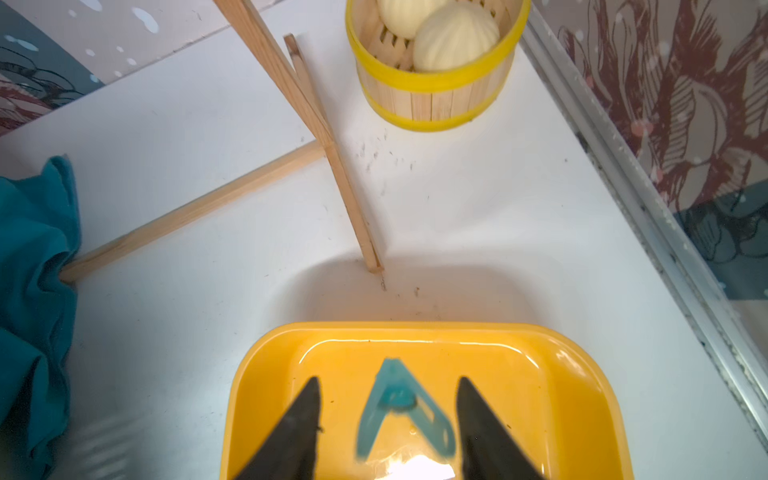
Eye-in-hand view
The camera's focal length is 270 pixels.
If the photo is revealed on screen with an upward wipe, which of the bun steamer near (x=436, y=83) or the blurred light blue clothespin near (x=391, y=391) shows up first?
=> the blurred light blue clothespin
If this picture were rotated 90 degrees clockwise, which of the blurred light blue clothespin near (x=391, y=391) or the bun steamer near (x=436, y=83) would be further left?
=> the blurred light blue clothespin
